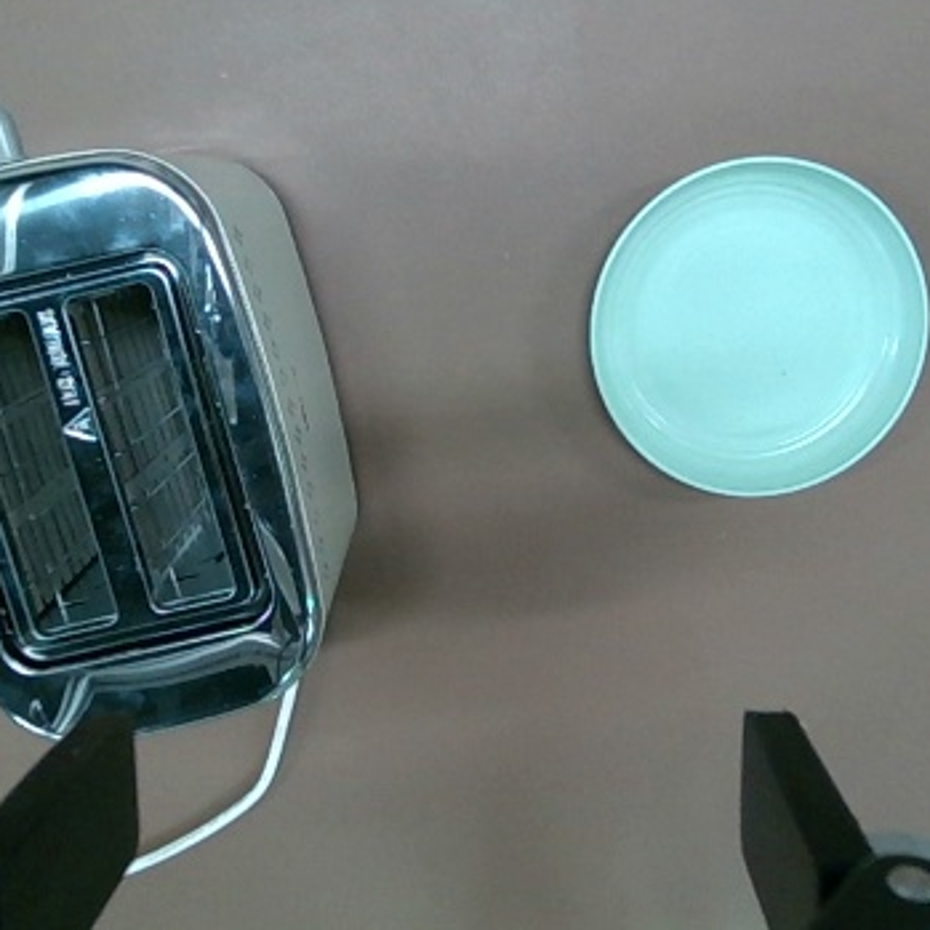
Operator: Depth to the mint-green plate at (760,307), please. In centimetres, please. No need to be exact.
Robot: 61 centimetres
Operator: Teleop here, how wide is the mint-green plate at (760,307) so I can set the jaws (centimetres)? No need to be exact.
Robot: 20 centimetres
Operator: Guess how far the toaster at (91,326) is from the lens. In centimetres, please. No need to be exact.
Robot: 43 centimetres
Operator: Next, the distance between the toaster at (91,326) and the mint-green plate at (760,307). In centimetres, please. No need to be exact.
Robot: 37 centimetres
